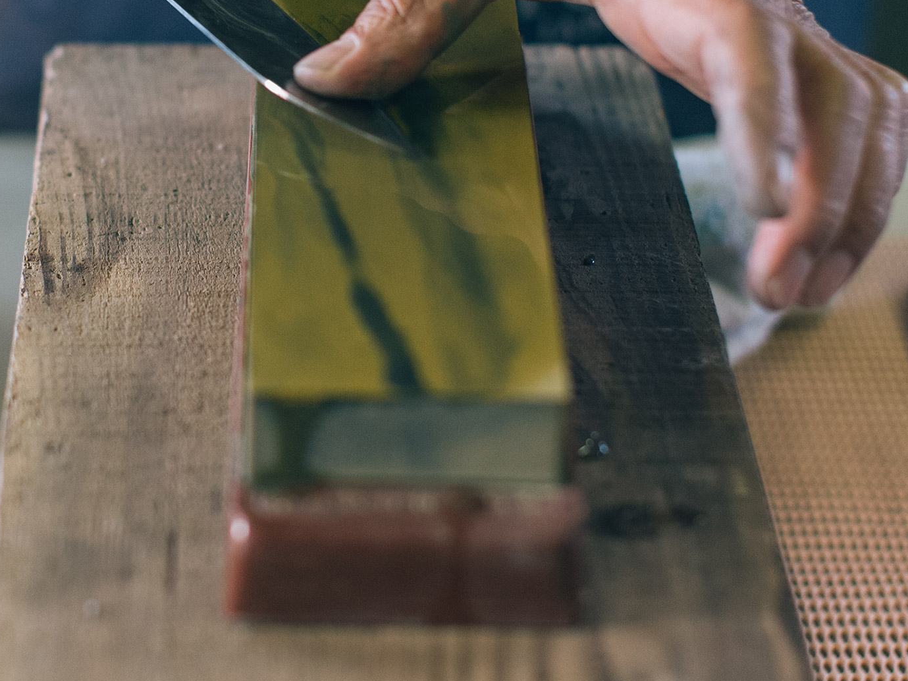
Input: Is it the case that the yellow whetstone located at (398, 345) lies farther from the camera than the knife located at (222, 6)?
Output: no
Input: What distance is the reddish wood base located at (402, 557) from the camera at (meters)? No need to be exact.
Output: about 0.41 meters
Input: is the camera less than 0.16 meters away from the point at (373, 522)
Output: no
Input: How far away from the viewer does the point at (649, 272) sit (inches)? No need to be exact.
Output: about 19 inches
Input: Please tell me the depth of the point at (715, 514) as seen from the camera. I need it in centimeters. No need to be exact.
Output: about 44 centimeters
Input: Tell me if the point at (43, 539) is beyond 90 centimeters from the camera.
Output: no
